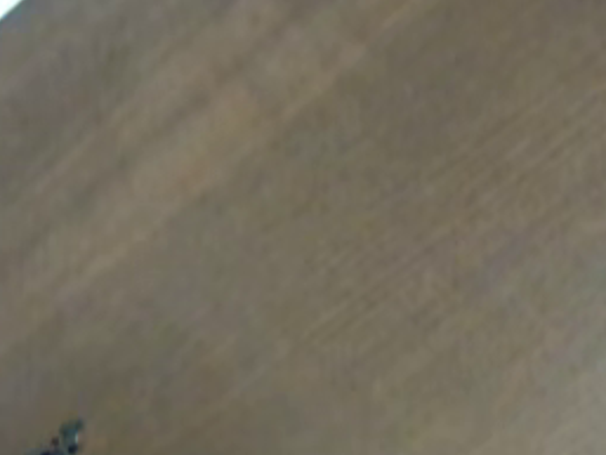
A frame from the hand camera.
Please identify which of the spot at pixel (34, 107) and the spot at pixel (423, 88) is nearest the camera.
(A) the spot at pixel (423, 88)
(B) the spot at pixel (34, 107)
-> (A) the spot at pixel (423, 88)
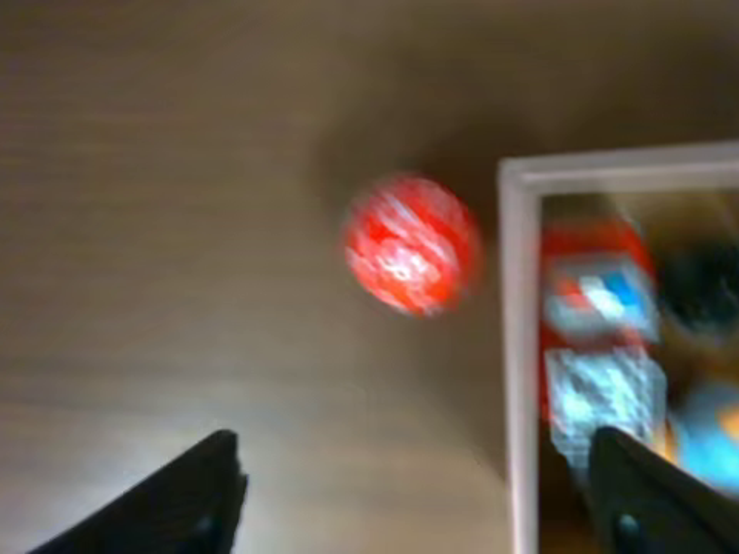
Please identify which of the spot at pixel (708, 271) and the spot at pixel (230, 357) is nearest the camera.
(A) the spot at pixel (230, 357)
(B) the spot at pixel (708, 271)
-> (B) the spot at pixel (708, 271)
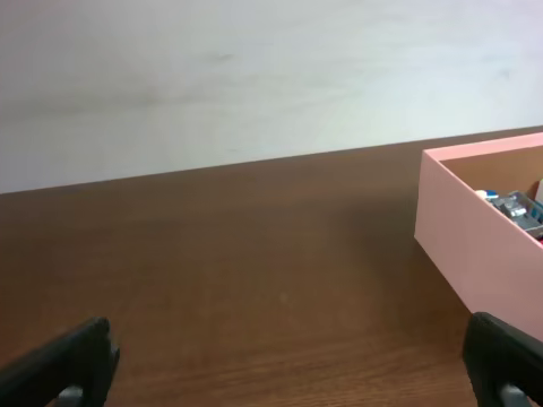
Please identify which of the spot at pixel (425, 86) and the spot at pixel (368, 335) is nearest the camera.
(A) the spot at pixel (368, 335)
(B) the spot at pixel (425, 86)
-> (A) the spot at pixel (368, 335)
